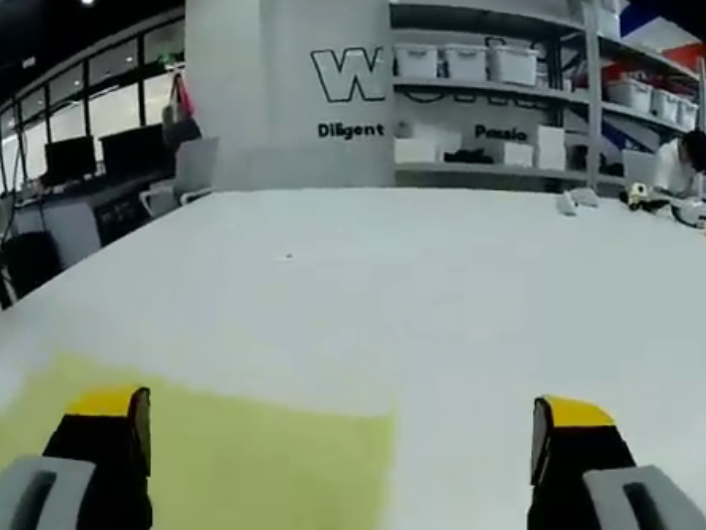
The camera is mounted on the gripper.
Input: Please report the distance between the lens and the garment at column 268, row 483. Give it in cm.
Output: roughly 18 cm
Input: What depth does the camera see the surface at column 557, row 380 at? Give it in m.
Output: roughly 0.26 m
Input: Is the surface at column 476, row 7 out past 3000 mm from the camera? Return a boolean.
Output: false
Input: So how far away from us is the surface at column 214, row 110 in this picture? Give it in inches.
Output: roughly 91 in
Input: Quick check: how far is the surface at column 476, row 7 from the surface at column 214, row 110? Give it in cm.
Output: roughly 213 cm
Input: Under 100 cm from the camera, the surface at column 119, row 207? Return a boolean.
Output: false
